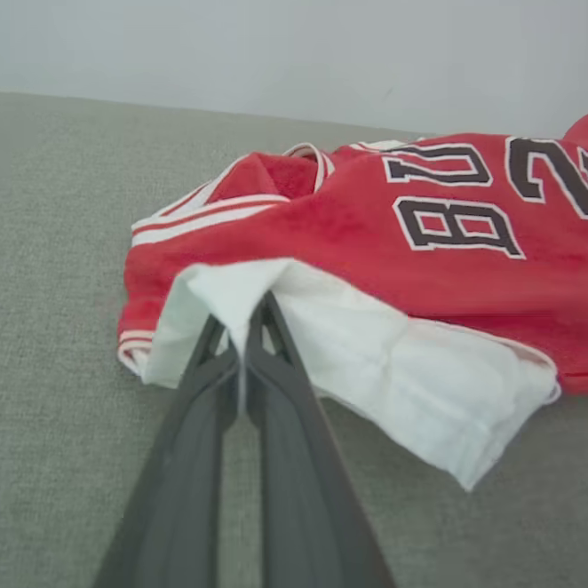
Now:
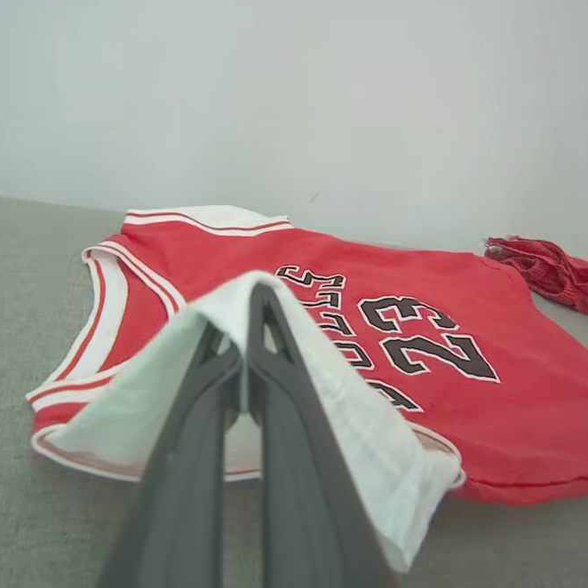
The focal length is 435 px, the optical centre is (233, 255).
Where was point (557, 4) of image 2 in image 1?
out of view
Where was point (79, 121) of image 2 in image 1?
[137, 24]
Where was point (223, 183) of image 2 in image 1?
[290, 84]
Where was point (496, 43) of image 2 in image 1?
out of view
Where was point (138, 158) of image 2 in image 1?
[199, 62]
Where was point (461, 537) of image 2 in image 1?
out of view
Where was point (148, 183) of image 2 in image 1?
[211, 89]
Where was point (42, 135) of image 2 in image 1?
[101, 43]
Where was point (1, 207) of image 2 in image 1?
[73, 112]
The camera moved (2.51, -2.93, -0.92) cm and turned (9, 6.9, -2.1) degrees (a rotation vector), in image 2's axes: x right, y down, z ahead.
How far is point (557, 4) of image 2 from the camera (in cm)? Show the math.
Same point in image 1: out of view, so can't triangulate
Depth by eye: about 59.0 cm
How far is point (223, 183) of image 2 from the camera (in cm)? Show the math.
Same point in image 1: (290, 84)
Lens distortion: small
Corrected for the turn = (290, 84) rotated by (-9, -6.9, 2.1) degrees = (240, 161)
Parallax in y = 161 - 183 = -22 px
Pixels from centre = 161 - 255 = -94 px
Depth = (focal length * move down - pixels from centre * move ahead) / parallax = (435 * (-2.93) - (-94) * (-0.92)) / (-22) = (-1274.55 - 86.48) / (-22) = -1361.03 / (-22) = 61.9 cm
